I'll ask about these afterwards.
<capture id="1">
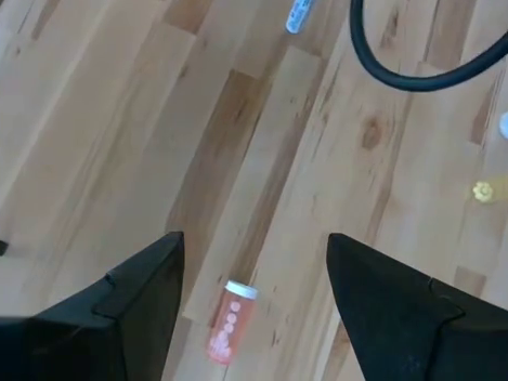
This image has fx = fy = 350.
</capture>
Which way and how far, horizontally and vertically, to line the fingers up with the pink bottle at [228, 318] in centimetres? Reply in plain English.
Jog 1.3 cm left and 15.2 cm down.
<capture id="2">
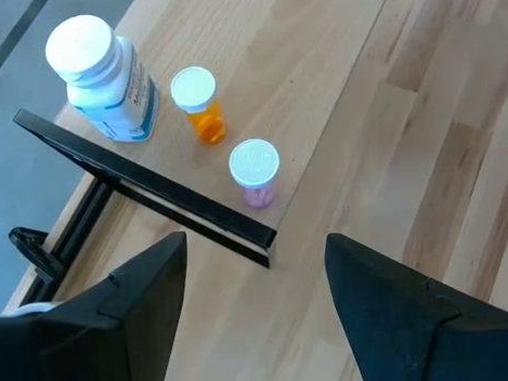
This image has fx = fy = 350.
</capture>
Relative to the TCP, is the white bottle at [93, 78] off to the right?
No.
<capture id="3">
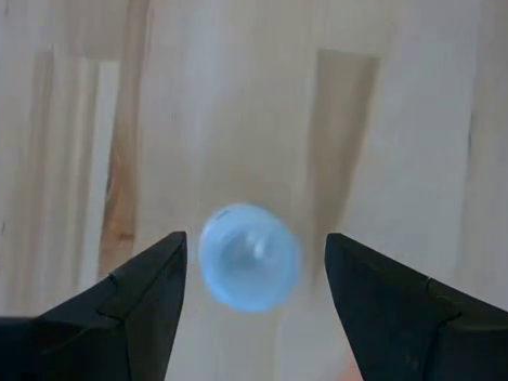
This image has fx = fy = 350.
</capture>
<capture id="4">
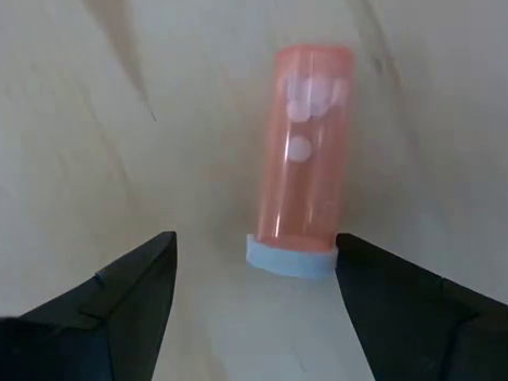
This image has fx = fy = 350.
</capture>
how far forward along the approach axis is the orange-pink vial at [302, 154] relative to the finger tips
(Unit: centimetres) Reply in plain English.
1.0 cm more.
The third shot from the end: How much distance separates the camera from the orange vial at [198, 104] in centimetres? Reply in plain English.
Around 19.8 cm.
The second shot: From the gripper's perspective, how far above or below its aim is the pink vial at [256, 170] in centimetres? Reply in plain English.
Go 0.2 cm up.
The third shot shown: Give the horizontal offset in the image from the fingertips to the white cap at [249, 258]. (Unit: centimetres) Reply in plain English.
Should be 0.4 cm left.
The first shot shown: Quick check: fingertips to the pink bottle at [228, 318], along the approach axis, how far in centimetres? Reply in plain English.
It's 14.9 cm.
